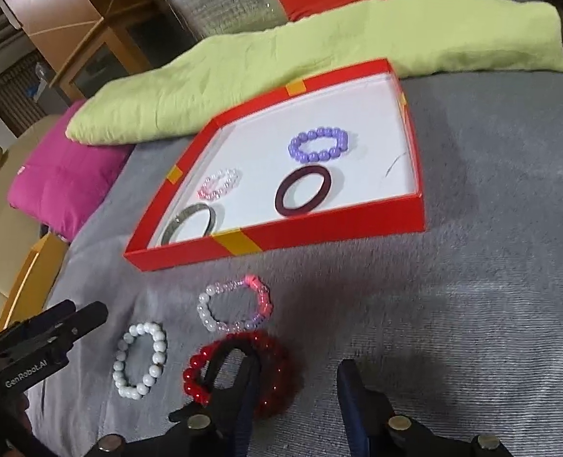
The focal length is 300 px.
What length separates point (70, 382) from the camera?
0.23 m

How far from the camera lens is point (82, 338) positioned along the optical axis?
264mm

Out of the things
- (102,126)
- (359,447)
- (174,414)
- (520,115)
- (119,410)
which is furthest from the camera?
(102,126)

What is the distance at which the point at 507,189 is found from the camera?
0.16 meters

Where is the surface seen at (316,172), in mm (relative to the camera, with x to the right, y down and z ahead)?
(28, -46, 240)

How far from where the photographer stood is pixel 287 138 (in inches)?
12.29

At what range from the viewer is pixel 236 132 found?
1.298 feet

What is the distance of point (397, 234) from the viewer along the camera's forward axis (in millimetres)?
172

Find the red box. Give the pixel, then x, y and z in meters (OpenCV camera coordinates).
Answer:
(334,232), at (0.032, 0.002, 0.181)

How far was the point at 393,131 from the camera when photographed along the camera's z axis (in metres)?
0.24

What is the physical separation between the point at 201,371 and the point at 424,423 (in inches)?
5.01

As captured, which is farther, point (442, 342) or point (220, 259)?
point (220, 259)

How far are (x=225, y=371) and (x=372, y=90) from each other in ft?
1.06

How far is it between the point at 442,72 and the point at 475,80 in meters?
0.05

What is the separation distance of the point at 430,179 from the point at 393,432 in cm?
17.5

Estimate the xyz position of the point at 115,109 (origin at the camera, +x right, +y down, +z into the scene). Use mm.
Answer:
(-310, -240, 476)

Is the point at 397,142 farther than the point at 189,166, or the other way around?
the point at 189,166

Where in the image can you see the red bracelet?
[276,376]

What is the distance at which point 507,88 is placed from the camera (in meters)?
0.24
